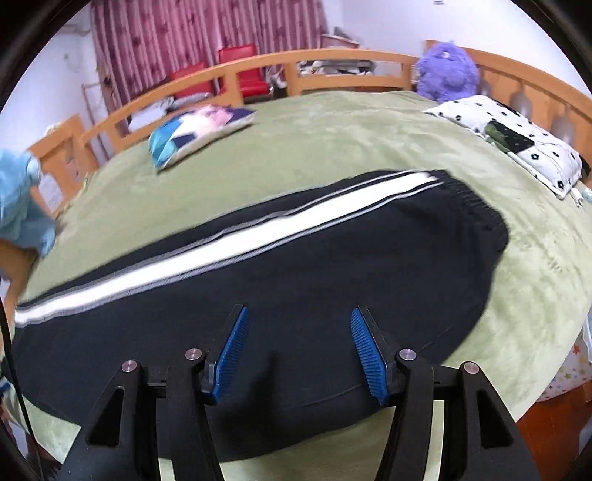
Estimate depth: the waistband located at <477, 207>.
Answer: 20.0 cm
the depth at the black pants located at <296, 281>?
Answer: 21.0 cm
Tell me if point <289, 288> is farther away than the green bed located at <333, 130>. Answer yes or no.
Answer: no
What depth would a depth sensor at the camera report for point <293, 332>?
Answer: 17.5 cm
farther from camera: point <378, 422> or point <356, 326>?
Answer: point <378, 422>
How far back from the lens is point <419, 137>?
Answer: 48.8 cm
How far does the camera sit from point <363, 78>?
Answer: 89.1 cm
